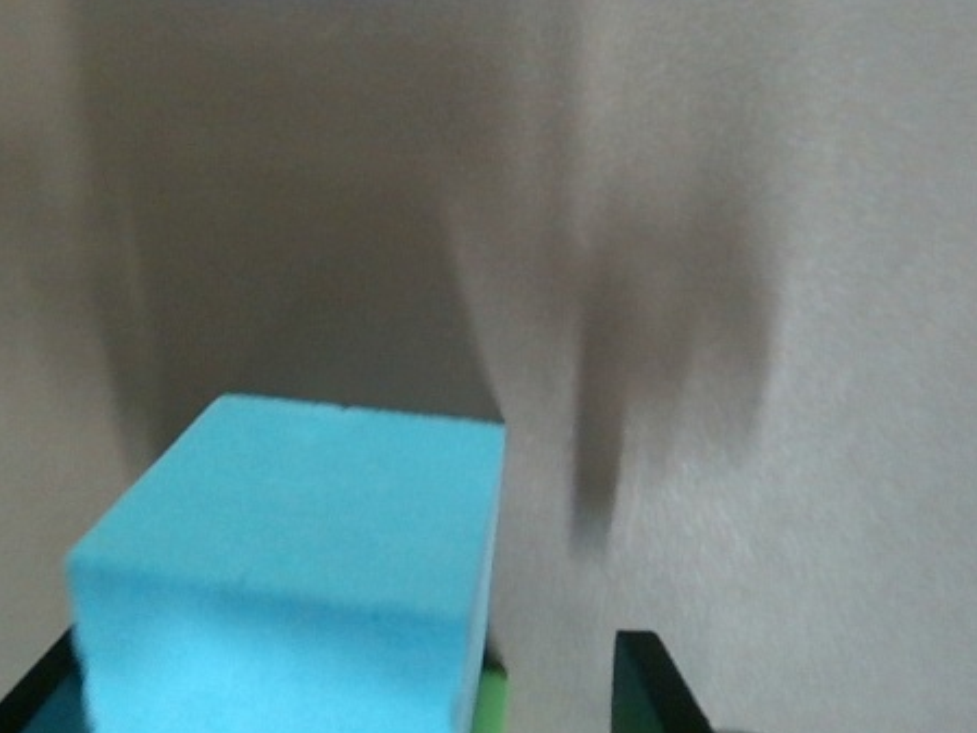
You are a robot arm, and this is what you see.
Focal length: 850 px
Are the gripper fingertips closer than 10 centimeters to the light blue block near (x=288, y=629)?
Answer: Yes.
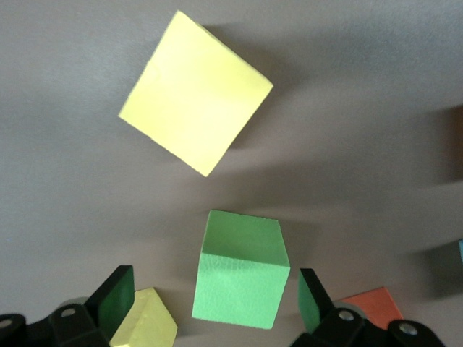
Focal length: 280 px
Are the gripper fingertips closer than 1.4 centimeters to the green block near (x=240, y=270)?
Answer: No.
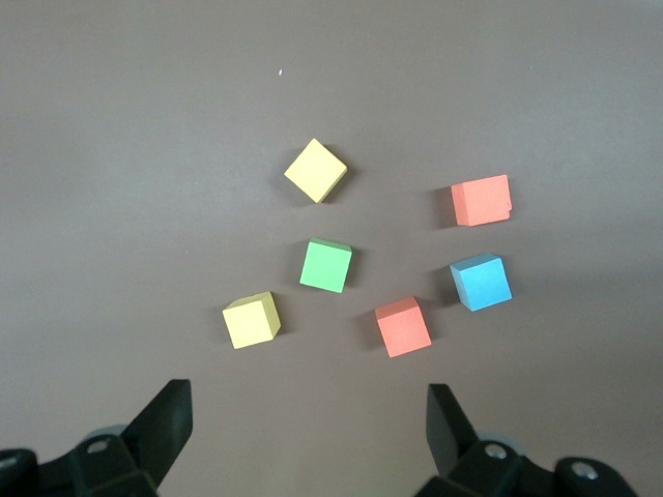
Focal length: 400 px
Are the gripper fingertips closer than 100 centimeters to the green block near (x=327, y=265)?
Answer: Yes.
